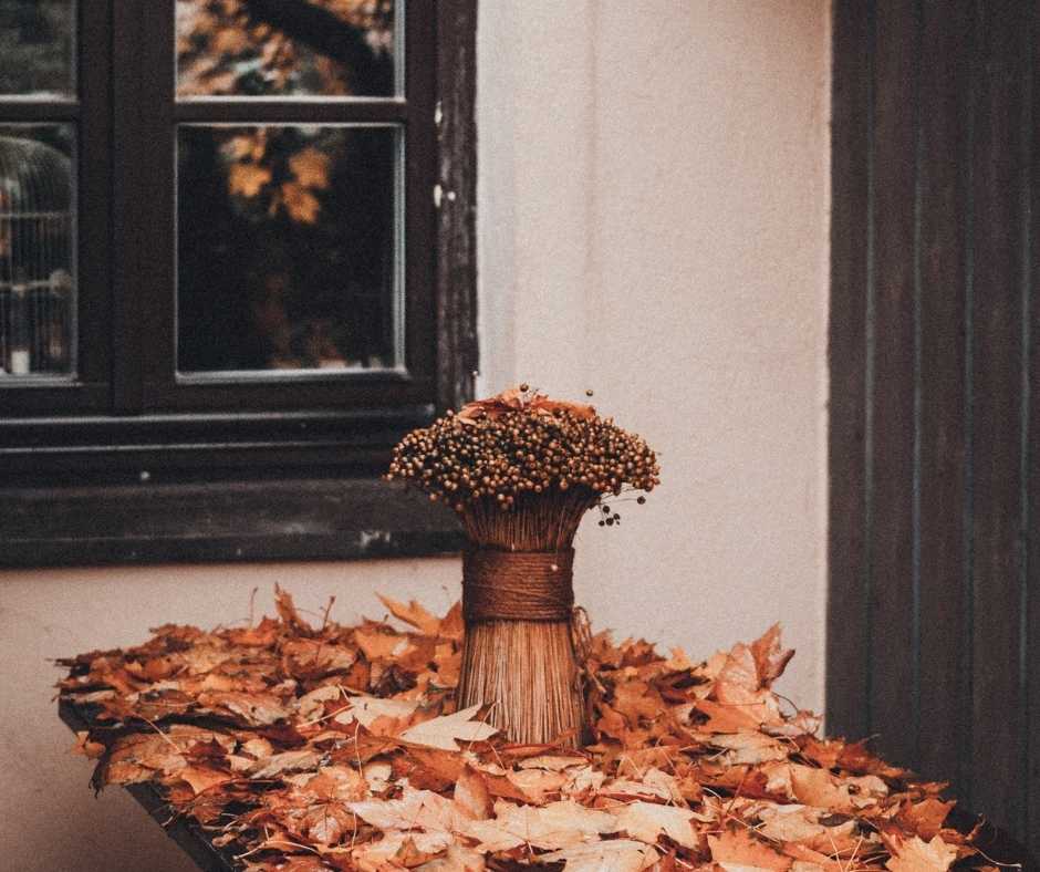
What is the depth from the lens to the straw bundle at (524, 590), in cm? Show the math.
Opposite edges: (522, 386), (522, 744)
Real size parallel to the image plane ≈ 38.1 cm
Size in the image = 744 - 386 = 358 px
Focal length ≈ 2770 px
Depth = focal length · real size / size in the image = 2770 · 38.1 / 358 = 294.8 cm
